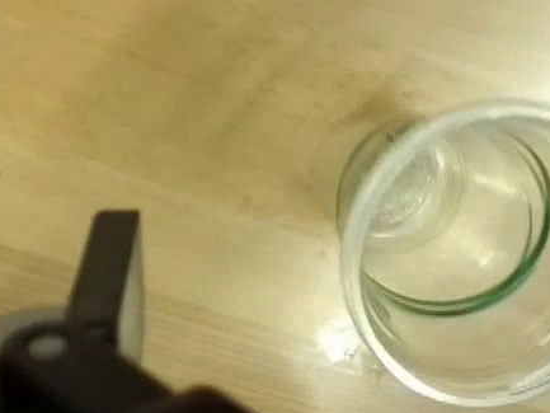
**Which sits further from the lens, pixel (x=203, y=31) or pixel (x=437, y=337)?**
pixel (x=437, y=337)

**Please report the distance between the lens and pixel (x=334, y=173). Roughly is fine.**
15in

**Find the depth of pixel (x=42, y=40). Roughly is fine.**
14in

